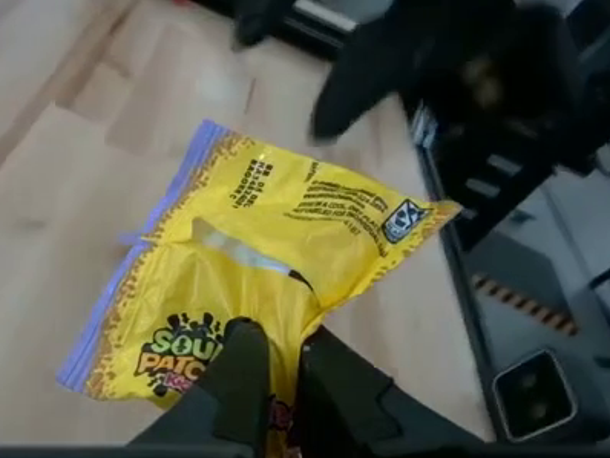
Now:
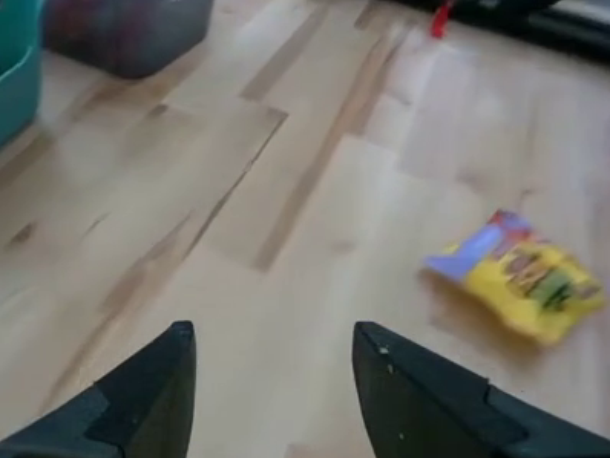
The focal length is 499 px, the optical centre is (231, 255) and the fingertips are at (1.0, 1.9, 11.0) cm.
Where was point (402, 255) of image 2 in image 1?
[96, 232]
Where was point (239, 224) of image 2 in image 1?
out of view
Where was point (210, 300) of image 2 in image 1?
out of view
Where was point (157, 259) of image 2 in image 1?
out of view
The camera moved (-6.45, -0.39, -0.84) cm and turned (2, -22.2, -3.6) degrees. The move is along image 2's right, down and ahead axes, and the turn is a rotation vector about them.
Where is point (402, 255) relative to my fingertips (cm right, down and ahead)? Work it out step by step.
In image 1: (96, 232)
Lens distortion: small
Without the rotation = (96, 232) rotated by (-2, 22.2, 3.6) degrees = (294, 248)
Parallax in x = 294 - 402 = -108 px
Pixels from centre = 294 - 231 = 63 px
Depth = (focal length * move right - pixels from centre * move ahead) / parallax = (499 * (-6.45) - 63 * (-0.84)) / (-108) = (-3218.55 - (-52.92)) / (-108) = -3165.63 / (-108) = 29.3 cm
Right of the camera = (x - centre x) * depth / focal length = (402 - 231) * 29.3 / 499 = 10.0 cm
Down from the camera = (y - centre y) * depth / focal length = (255 - 255) * 29.3 / 499 = 0.0 cm
Offset = (right, down, depth) - fingertips = (10.0, 0.0, 29.3) - (1.0, 1.9, 11.0) = (9.0, -1.9, 18.3) cm
Would closing now pinch that exact spot? no
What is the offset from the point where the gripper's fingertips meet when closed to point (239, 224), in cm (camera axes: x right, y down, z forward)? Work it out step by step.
In image 1: out of view, so can't triangulate
Depth ≈ 29.4 cm
Right of the camera = (x - centre x) * depth / focal length = (239 - 231) * 29.4 / 499 = 0.5 cm
Down from the camera = (y - centre y) * depth / focal length = (224 - 255) * 29.4 / 499 = -1.8 cm
Offset = (right, down, depth) - fingertips = (0.5, -1.8, 29.4) - (1.0, 1.9, 11.0) = (-0.5, -3.7, 18.4) cm
Would closing now pinch that exact spot? no
